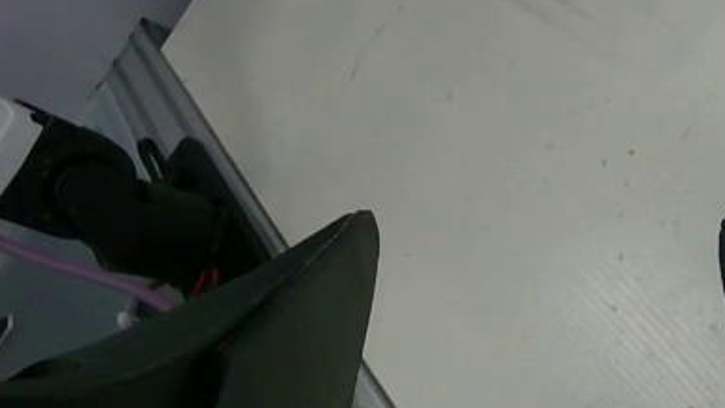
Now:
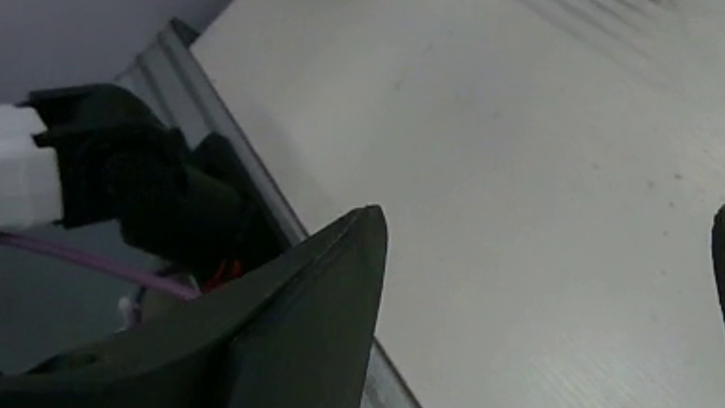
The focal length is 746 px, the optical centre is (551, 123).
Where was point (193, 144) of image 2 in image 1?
[168, 151]
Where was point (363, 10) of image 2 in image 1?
out of view
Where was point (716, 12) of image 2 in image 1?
out of view
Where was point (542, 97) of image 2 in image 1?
[492, 74]
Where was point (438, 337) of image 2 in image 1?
[410, 338]
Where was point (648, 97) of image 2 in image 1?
[597, 66]
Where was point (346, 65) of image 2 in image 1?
[302, 55]
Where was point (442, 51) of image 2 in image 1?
[392, 33]
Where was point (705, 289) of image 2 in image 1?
[665, 275]
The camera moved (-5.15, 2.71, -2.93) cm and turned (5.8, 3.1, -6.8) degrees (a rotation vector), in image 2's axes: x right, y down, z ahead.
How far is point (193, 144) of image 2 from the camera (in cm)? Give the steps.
In image 1: (168, 151)
Lens distortion: small
With the camera's turn undone = (168, 151) rotated by (-5.8, -3.1, 6.8) degrees = (108, 179)
Disparity in x = 108 − 193 = -85 px
Pixels from centre = 108 − 551 = -443 px
Depth = (focal length × move right − pixels from centre × move ahead) / disparity = (746 × (-5.15) − (-443) × (-2.93)) / (-85) = (-3841.9 − 1297.99) / (-85) = -5139.89 / (-85) = 60.5 cm
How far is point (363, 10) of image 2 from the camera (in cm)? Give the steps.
In image 1: out of view, so can't triangulate
Depth by eye ≈ 59.5 cm
